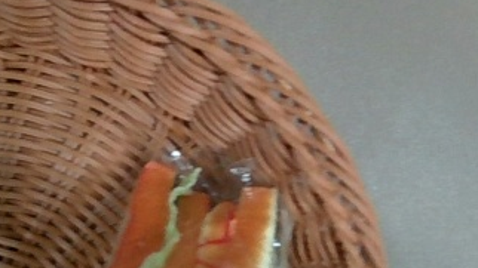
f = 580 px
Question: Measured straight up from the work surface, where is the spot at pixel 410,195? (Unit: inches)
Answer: Its height is 0.0 inches.

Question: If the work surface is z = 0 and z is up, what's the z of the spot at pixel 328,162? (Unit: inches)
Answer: It's 2.0 inches up.

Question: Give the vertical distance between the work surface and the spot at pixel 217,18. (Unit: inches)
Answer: It's 2.1 inches up.

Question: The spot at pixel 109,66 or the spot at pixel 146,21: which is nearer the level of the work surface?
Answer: It's the spot at pixel 109,66.

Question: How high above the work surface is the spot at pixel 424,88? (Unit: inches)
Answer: Its height is 0.0 inches.

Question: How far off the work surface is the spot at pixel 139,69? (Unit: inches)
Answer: It's 1.0 inches up.

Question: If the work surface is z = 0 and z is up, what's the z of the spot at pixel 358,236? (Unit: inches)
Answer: Its height is 2.1 inches.

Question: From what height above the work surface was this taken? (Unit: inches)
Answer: It's 9.3 inches up.

